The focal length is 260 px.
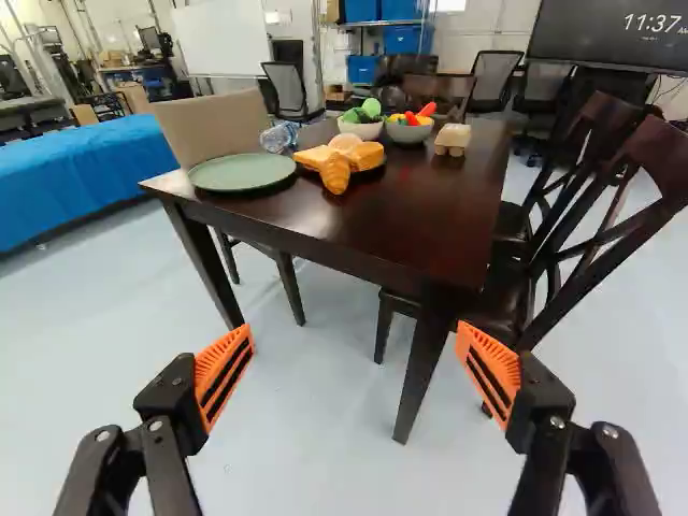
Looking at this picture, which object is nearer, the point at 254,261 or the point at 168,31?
the point at 254,261

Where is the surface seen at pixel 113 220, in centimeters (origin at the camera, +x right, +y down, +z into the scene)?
(-178.6, -35.2, 189.8)

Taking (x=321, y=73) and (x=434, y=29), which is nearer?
(x=434, y=29)

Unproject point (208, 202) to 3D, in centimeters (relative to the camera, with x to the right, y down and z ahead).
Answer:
(-29.5, -13.3, 52.3)

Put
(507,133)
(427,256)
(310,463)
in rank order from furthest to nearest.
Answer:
(507,133)
(310,463)
(427,256)

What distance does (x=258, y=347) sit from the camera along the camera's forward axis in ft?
3.558

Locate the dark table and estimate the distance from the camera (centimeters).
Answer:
(430,220), 46.6 centimeters

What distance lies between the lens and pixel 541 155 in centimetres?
278.5

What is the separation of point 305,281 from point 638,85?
315.4 centimetres

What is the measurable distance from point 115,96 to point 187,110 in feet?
19.663

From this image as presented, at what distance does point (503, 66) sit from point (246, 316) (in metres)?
3.330

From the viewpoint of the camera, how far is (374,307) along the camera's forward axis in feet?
4.120

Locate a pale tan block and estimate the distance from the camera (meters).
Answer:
[453,139], 0.725 meters

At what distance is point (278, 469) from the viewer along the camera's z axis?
0.766m

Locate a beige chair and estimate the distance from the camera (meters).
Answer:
(215, 124), 1.048 meters

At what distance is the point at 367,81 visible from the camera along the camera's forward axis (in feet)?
11.025

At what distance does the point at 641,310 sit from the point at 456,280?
1.524 meters

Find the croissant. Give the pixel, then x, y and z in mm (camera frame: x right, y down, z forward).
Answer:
[335, 174], at (-36, -196, 539)

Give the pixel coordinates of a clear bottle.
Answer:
(281, 137)

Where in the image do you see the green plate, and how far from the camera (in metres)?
[243, 172], 0.648 metres

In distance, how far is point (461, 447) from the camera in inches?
31.93

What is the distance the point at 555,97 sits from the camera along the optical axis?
2666mm

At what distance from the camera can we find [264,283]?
1.385 metres
